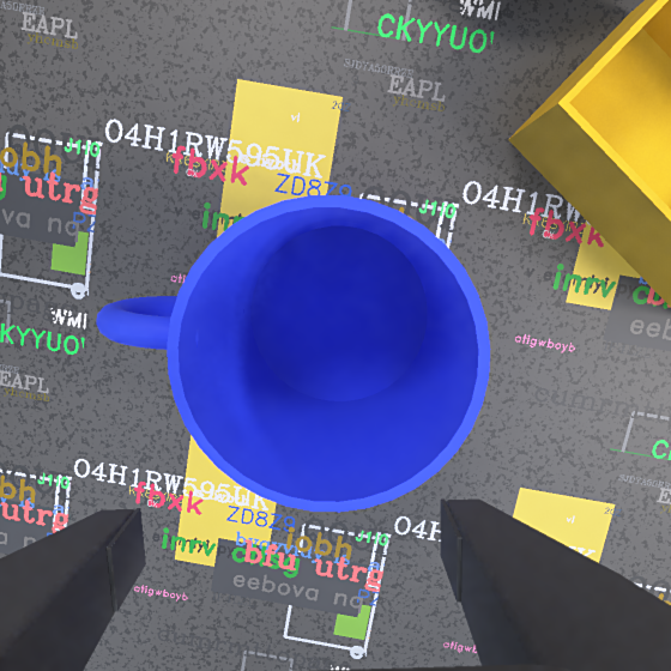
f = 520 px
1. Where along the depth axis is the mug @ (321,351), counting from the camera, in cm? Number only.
23.4
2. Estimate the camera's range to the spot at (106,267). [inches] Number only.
9.3
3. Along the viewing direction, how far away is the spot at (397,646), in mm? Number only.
261
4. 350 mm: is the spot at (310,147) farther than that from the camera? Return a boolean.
False
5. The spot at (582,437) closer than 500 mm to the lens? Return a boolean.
True
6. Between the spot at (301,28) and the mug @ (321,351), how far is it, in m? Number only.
0.137
